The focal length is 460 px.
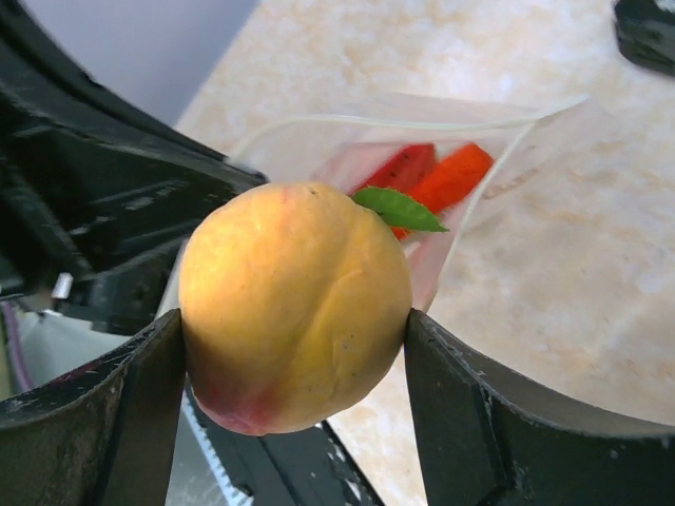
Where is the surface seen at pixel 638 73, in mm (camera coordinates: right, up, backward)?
(213, 127, -333)

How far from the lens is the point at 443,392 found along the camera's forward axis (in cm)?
11.0

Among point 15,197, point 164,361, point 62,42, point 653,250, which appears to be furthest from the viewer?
point 62,42

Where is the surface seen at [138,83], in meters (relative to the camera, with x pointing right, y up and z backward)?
(-0.280, 0.238, -0.625)

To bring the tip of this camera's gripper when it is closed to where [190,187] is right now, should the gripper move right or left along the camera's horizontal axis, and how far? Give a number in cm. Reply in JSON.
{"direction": "left", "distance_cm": 4.5}

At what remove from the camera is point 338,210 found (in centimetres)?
13.1

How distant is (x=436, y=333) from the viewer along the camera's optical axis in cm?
12.4

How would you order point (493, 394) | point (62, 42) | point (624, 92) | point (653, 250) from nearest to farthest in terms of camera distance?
1. point (493, 394)
2. point (653, 250)
3. point (624, 92)
4. point (62, 42)

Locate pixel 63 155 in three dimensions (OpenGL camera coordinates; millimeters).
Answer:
(-95, 34, -152)

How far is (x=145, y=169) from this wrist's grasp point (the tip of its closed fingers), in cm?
8.0

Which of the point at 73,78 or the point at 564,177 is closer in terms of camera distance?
the point at 73,78

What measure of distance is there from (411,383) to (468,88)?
33.2 centimetres

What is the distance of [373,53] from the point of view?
0.47 m

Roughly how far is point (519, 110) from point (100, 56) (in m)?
0.52

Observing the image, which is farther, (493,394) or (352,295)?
(352,295)

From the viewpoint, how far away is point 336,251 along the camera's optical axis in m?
0.12

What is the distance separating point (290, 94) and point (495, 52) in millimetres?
224

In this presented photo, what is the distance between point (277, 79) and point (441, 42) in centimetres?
19.8

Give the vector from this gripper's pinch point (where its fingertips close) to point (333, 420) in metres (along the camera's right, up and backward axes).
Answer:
(0.009, -0.123, -0.245)

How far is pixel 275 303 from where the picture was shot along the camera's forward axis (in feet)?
0.38

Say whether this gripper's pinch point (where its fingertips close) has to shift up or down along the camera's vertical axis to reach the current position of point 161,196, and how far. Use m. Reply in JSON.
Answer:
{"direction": "up", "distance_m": 0.044}

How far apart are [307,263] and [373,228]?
0.03 metres

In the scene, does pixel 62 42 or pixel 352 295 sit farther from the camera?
pixel 62 42

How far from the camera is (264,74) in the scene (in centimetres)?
55.1

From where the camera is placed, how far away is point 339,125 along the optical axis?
40.9 cm

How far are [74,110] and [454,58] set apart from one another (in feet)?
1.16

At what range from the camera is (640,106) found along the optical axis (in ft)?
1.07
